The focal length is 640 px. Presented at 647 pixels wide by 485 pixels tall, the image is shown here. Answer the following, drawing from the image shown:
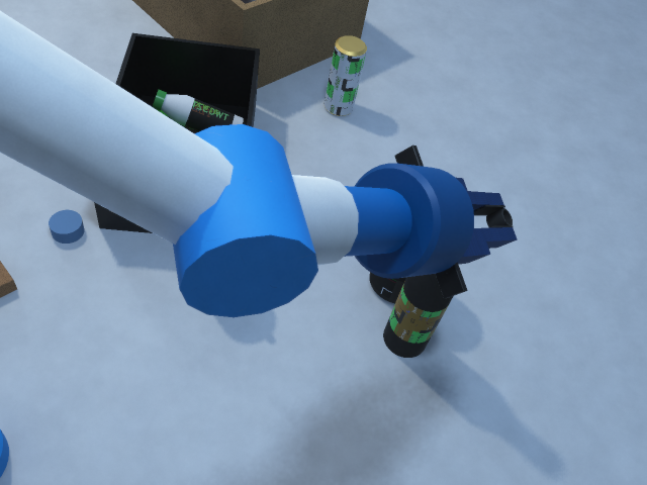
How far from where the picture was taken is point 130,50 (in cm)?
97.5

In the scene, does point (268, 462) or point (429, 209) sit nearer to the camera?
point (429, 209)

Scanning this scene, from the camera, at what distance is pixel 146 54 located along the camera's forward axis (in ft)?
3.36

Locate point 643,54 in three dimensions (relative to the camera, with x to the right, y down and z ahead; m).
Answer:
(0.705, -0.416, 1.410)

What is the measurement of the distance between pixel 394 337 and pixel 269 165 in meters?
0.55

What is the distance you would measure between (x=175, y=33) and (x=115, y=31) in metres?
0.11

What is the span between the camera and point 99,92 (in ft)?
0.90

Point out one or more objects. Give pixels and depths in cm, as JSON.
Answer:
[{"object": "can", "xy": [345, 75], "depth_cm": 106.1}, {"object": "bottle", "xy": [193, 111], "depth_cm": 96.6}, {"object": "cylinder", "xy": [66, 226], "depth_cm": 87.6}, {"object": "cap", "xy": [499, 218], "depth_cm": 56.6}]

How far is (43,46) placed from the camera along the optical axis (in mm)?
267

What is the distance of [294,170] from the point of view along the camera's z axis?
103.5 centimetres

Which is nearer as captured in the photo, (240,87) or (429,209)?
(429,209)

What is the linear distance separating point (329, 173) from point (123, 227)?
1.099 ft

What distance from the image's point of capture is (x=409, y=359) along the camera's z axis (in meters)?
0.85

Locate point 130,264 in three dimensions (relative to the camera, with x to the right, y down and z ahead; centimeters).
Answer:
(-26.5, 3.0, 87.9)

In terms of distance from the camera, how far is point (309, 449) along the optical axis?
755 millimetres

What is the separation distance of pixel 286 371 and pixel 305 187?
0.51 meters

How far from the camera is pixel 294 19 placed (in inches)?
43.04

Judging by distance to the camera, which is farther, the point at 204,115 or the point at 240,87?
the point at 240,87
